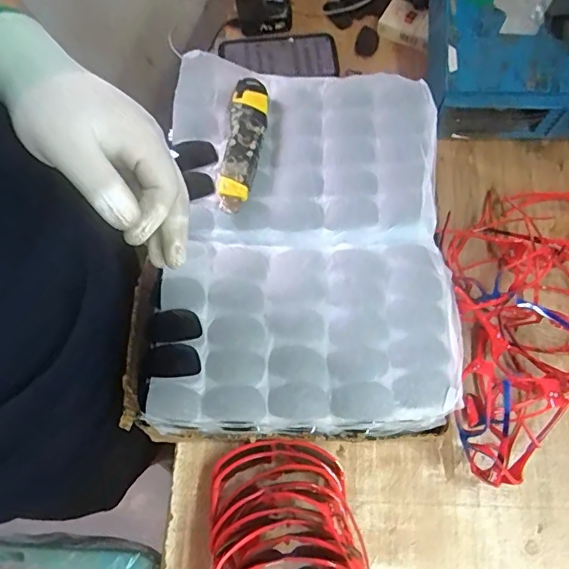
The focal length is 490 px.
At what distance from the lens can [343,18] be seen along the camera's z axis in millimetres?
755

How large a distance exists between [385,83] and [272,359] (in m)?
0.331

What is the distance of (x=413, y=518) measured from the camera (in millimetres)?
472

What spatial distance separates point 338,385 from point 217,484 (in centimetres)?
16.0

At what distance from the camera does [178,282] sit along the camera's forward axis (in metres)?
0.486

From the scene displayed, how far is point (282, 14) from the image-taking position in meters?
0.754

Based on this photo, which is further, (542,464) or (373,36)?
(373,36)

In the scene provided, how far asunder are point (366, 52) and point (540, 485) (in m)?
0.622

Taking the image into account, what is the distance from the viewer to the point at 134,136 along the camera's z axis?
322mm

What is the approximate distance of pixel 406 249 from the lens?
1.624 feet

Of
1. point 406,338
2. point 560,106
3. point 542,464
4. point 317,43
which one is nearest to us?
point 406,338

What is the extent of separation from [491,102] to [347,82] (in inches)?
7.28

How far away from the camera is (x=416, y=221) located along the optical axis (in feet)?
1.672

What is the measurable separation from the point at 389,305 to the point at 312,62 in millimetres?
427

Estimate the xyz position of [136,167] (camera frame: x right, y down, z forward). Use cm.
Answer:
(-9.0, -7.1, 32.3)

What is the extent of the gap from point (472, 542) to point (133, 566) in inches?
14.00

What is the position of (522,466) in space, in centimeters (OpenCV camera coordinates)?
(24.3, 18.6, 46.4)

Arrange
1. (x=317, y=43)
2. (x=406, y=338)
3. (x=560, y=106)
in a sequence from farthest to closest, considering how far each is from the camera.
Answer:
(x=317, y=43)
(x=560, y=106)
(x=406, y=338)

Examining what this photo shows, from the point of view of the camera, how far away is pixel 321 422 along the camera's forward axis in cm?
43.2

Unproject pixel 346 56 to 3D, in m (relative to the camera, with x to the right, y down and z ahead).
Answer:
(0.093, -0.324, 0.743)

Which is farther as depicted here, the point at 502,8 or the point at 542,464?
the point at 502,8

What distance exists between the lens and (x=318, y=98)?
0.564m

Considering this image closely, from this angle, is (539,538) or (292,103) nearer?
(539,538)
